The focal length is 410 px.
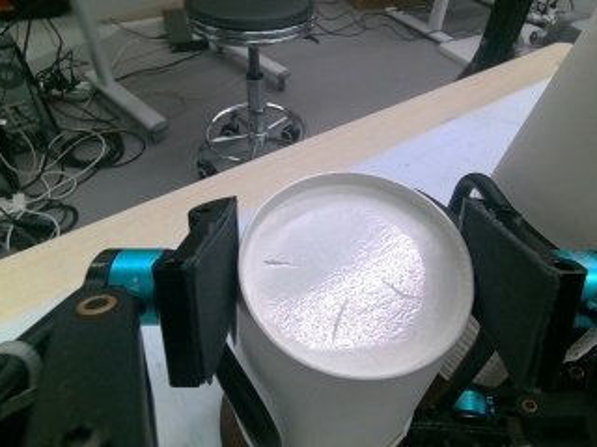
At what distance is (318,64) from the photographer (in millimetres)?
1870

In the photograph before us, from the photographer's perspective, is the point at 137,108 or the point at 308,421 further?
the point at 137,108

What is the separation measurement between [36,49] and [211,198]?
203.8 cm

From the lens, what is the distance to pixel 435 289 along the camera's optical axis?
9.0 cm

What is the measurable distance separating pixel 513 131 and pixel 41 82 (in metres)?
1.735

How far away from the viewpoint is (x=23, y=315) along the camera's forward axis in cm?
25.5

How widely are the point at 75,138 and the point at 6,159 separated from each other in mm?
225

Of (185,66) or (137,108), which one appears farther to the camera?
(185,66)

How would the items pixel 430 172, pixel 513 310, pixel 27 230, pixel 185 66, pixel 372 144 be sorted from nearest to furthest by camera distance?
pixel 513 310
pixel 430 172
pixel 372 144
pixel 27 230
pixel 185 66

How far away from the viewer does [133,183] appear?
1.291 metres

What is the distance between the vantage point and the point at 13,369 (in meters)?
0.063

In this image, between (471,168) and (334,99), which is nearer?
(471,168)

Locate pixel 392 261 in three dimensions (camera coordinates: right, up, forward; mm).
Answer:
(22, -9, 95)

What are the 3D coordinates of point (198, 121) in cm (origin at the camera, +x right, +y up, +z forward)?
(-37.1, 38.1, 152.8)

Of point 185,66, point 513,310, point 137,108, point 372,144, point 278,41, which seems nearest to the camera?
point 513,310

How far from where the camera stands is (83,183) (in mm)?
1291

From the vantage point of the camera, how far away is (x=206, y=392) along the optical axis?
0.229 metres

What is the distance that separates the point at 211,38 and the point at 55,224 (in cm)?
68.6

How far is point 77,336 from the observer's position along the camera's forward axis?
2.42 inches

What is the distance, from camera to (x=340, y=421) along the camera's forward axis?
91mm

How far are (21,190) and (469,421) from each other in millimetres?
1434

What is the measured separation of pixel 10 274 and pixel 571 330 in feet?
1.119

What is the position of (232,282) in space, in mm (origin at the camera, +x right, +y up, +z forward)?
(-15, -14, 95)
